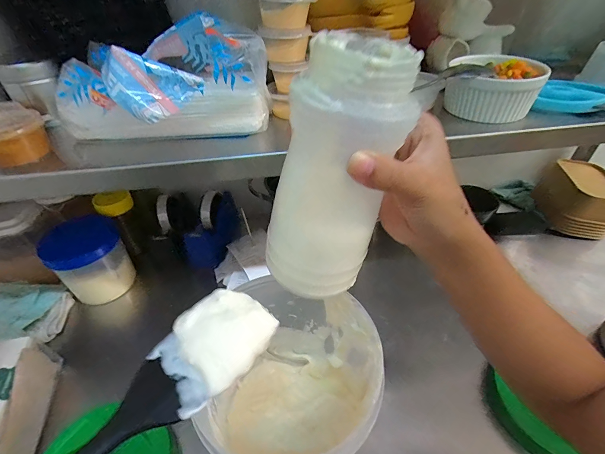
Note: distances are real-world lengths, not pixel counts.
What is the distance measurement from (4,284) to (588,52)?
100.5 cm

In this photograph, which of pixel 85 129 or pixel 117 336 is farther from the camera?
pixel 117 336

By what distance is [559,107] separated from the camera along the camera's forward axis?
353mm

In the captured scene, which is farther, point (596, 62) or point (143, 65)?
point (596, 62)

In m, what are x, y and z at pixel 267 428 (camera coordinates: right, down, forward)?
(-0.038, 0.218, 0.344)

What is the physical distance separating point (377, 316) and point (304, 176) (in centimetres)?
35.0

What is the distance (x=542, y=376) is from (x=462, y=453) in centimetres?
25.9

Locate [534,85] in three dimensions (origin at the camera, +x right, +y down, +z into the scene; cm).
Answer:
(22.8, -13.9, 31.3)

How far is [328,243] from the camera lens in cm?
19.5

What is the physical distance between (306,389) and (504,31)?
54.3cm

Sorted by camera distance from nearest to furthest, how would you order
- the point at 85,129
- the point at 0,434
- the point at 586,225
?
the point at 85,129
the point at 0,434
the point at 586,225

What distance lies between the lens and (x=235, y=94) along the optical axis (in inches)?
12.46

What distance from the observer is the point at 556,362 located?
252mm

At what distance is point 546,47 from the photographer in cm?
47.8

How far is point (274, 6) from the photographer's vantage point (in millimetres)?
311

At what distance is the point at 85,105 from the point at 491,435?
0.612m

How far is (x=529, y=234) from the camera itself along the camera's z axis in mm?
690

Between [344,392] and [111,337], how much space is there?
1.516ft

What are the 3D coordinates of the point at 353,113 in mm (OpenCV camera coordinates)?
(24, -53, 148)

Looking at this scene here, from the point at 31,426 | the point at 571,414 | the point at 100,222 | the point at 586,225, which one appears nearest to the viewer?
the point at 571,414

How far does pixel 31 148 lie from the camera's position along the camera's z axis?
1.022 ft

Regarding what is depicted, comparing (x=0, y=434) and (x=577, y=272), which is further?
(x=577, y=272)

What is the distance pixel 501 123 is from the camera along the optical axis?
1.108 feet
